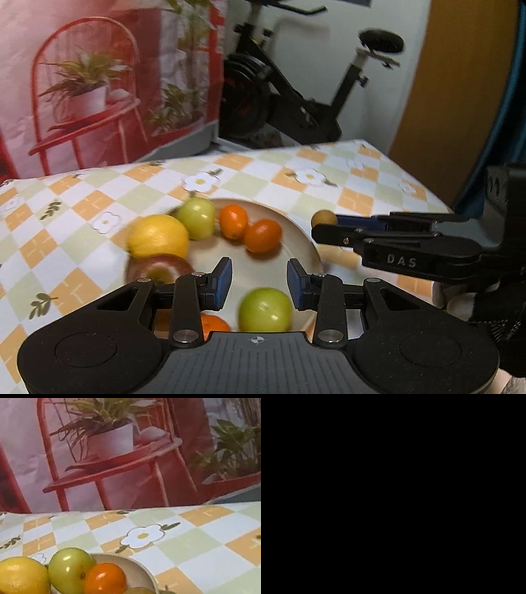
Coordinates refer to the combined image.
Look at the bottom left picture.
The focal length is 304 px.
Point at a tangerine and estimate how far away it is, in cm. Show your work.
Pixel: (106, 582)
Edges: (85, 579), (125, 578)
Size in the image = √((125 − 85)² + (579 − 578)²) = 40 px
True size ≈ 3.6 cm
Depth = focal length × true size / size in the image = 304 × 3.6 / 40 = 27.4 cm
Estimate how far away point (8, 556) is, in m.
0.45
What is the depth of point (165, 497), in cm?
100.7
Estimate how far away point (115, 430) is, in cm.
87.6
